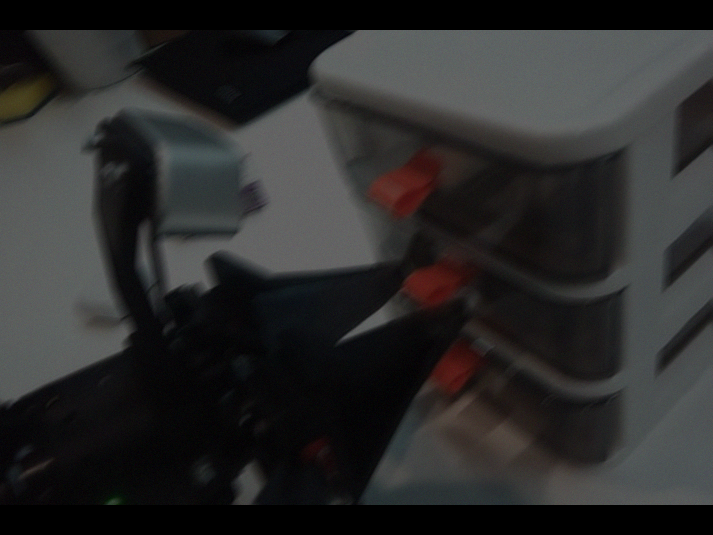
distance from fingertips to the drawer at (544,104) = 11.6 cm
